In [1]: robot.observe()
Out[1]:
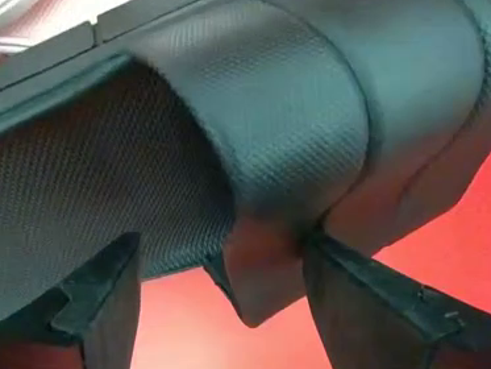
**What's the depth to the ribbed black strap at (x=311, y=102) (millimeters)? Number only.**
85

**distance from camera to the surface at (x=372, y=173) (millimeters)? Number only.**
100

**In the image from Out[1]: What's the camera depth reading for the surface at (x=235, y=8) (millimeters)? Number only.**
90

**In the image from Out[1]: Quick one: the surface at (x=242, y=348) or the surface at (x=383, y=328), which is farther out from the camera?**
surface at (x=242, y=348)

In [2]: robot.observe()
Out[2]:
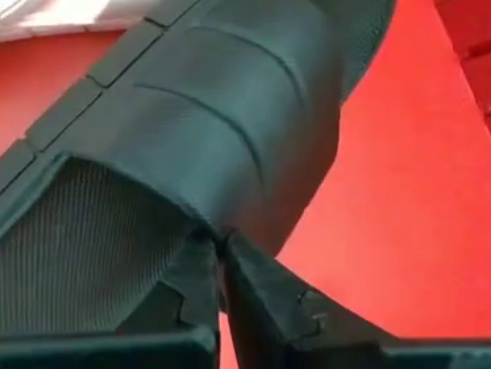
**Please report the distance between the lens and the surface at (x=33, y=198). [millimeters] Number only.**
102

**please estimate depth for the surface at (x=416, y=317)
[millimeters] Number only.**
221

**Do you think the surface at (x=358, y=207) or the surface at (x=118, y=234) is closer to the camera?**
surface at (x=118, y=234)

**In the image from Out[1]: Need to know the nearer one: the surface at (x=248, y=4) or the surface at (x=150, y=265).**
surface at (x=248, y=4)

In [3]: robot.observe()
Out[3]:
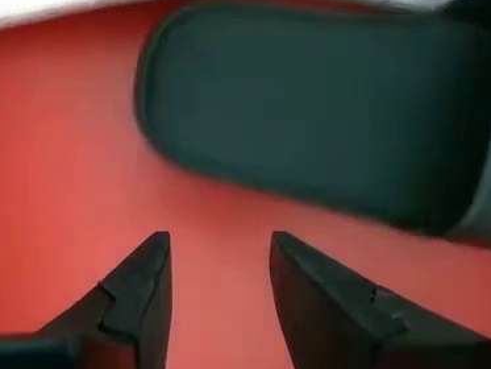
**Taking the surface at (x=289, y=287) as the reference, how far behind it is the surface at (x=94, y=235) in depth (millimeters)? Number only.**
97

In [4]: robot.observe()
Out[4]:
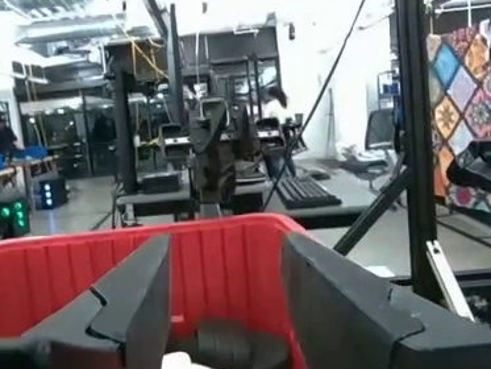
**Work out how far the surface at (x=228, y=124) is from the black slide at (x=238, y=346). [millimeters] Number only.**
306

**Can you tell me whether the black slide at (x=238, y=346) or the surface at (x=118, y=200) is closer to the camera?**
black slide at (x=238, y=346)

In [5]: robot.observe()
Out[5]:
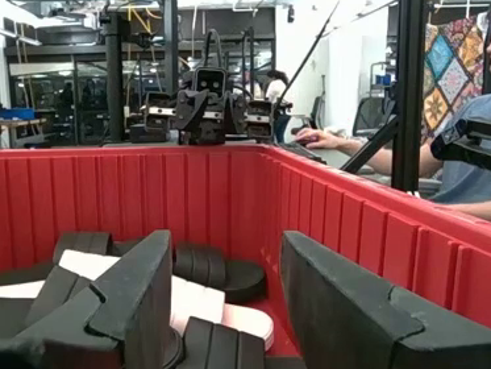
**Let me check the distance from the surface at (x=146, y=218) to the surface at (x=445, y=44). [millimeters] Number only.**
3932

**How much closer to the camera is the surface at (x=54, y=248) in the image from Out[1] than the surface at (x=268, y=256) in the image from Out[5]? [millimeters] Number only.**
443

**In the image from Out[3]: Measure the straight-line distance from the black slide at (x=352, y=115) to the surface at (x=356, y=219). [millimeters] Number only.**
49

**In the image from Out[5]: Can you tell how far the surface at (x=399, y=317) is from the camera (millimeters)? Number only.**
67

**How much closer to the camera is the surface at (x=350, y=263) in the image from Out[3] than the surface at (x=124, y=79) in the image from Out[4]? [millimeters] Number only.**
1049

